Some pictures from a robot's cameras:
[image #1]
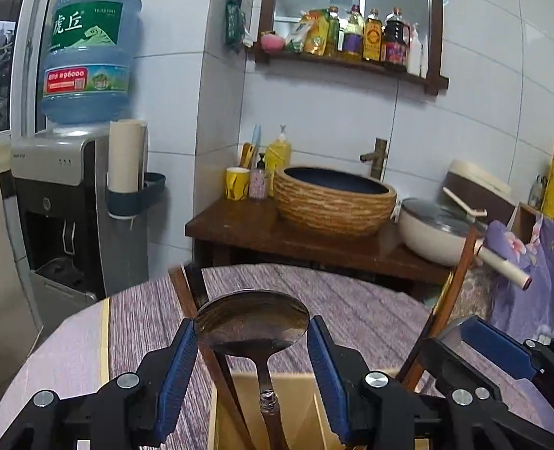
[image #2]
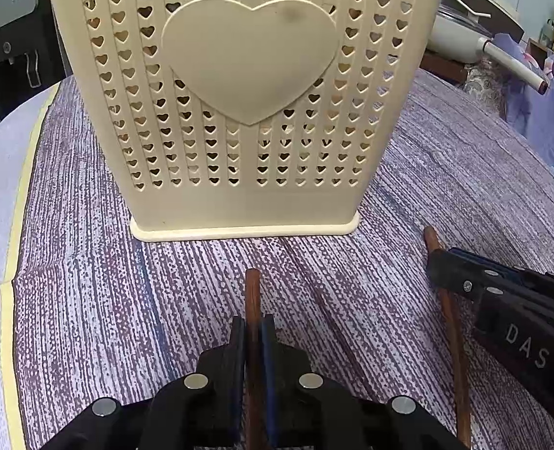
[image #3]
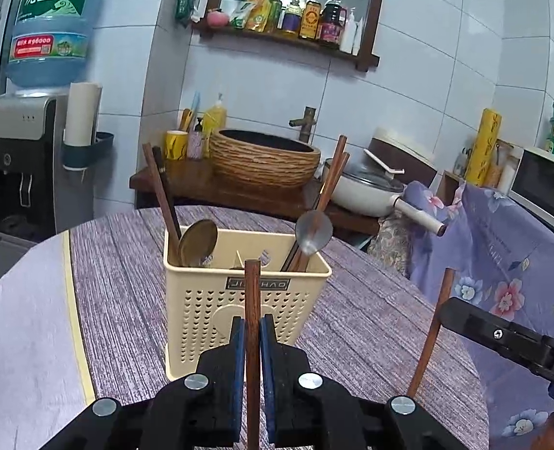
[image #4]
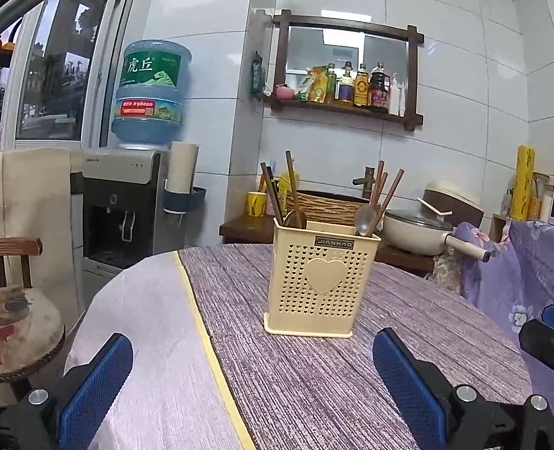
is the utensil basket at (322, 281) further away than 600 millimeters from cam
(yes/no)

No

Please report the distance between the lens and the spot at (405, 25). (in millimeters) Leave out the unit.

1196

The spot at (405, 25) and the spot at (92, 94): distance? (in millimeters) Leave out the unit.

1502

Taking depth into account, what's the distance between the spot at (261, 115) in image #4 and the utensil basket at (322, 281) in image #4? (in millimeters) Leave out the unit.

1172

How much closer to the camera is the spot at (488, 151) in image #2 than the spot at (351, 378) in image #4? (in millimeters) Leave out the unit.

45

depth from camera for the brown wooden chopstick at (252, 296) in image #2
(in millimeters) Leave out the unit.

135

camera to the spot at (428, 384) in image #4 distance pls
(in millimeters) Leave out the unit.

71

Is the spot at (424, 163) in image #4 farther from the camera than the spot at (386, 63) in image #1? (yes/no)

Yes

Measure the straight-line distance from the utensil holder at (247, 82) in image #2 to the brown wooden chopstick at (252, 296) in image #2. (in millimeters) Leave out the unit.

92

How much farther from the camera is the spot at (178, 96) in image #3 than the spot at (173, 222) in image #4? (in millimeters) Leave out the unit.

147

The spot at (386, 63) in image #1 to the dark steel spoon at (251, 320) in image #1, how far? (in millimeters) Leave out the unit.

1042

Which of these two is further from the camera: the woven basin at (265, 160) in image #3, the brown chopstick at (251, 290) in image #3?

woven basin

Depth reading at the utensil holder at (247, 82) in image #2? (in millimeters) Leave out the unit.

93

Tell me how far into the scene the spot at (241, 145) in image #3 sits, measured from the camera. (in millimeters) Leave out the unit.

832

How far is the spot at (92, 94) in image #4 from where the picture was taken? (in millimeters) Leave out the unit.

902

